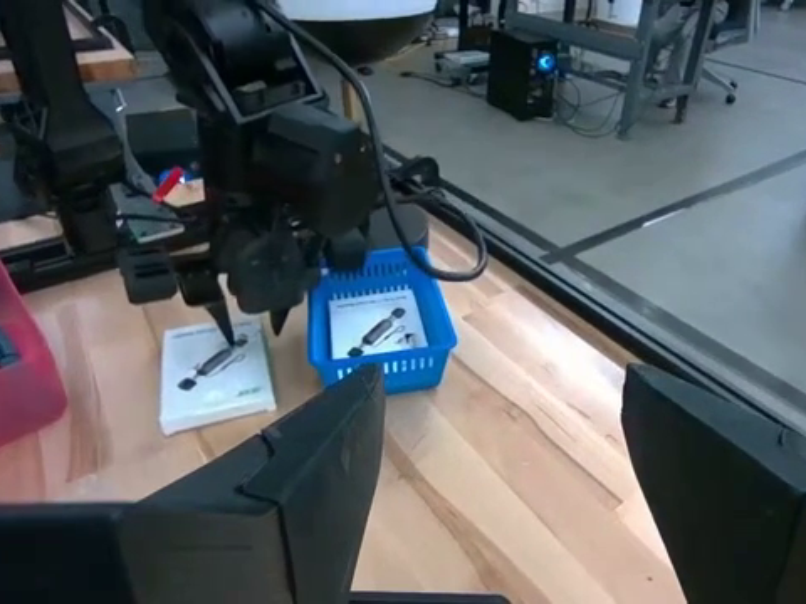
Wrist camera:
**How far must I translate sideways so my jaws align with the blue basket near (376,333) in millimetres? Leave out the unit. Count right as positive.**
-87

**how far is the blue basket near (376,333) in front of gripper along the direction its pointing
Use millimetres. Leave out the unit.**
352

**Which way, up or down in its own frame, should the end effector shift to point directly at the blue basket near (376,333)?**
down

